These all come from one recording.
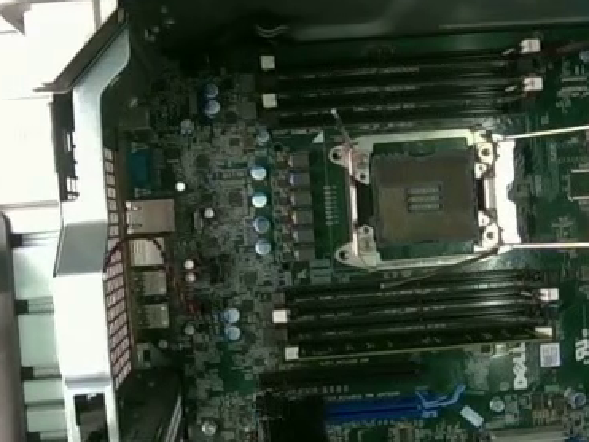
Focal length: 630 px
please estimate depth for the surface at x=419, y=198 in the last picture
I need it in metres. 0.355m or so.
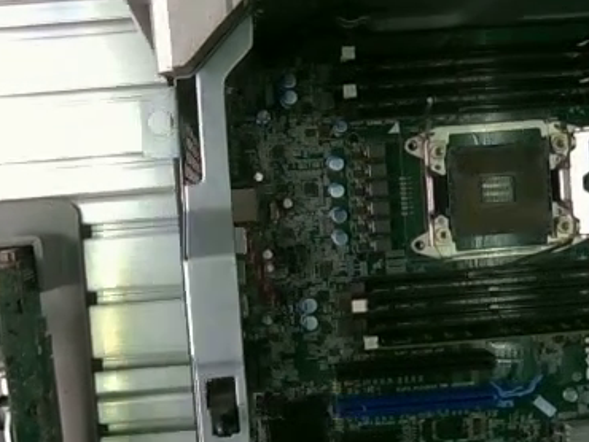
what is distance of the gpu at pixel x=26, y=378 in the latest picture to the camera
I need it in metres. Approximately 0.296m.
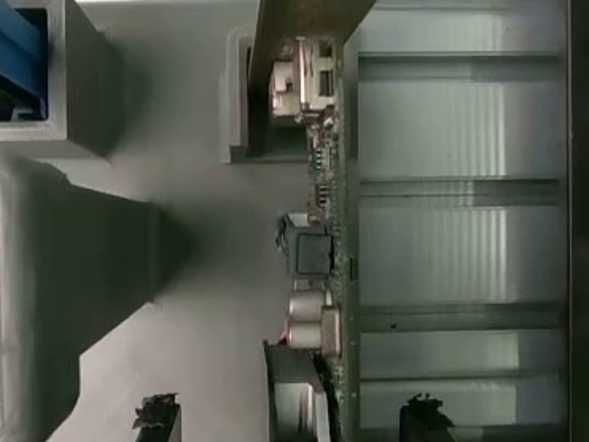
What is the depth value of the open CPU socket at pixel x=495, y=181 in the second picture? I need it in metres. About 0.359m.
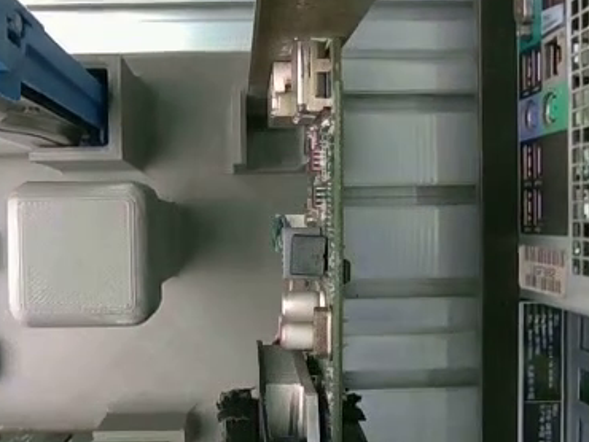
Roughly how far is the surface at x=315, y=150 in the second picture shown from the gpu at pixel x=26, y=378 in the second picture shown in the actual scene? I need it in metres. They're about 0.192m apart.
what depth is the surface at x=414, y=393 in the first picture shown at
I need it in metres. It's roughly 0.356m from the lens.
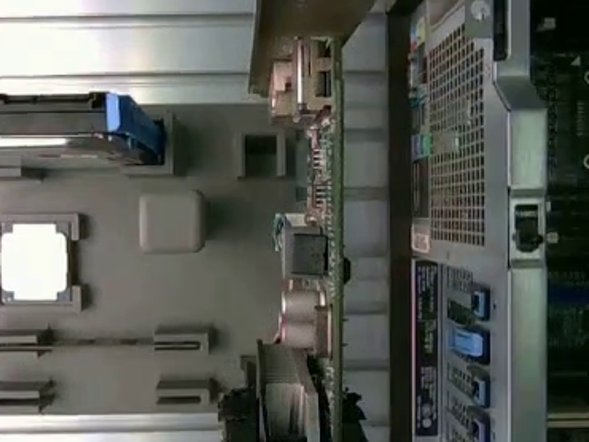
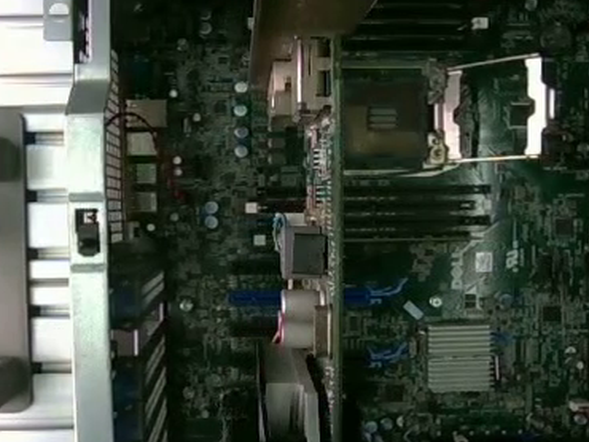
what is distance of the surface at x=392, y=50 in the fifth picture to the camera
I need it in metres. The camera is 0.416m from the surface at x=392, y=50 in the fifth picture.
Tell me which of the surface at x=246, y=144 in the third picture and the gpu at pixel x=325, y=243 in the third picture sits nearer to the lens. The nearer one is the gpu at pixel x=325, y=243 in the third picture.
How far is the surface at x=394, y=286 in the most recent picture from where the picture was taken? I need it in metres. Looks like 0.416m.
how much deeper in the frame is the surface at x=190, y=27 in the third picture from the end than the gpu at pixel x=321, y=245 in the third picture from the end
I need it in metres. Estimated 0.127m.
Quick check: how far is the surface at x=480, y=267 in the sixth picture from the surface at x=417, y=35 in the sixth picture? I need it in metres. Close to 0.157m.
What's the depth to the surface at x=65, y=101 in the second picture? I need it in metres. The surface at x=65, y=101 in the second picture sits about 0.359m away.
